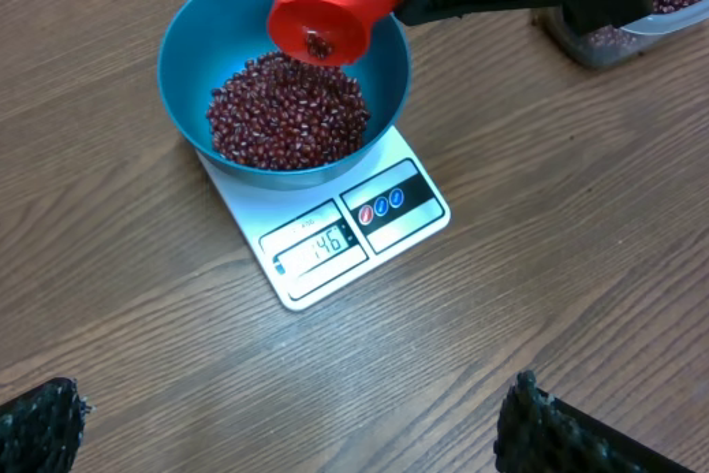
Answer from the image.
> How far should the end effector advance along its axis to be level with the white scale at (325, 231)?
24.5 cm.
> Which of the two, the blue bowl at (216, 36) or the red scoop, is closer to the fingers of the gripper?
The red scoop.
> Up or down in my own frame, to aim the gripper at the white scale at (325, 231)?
Down.
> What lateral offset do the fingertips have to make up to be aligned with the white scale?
Right by 2.1 cm.
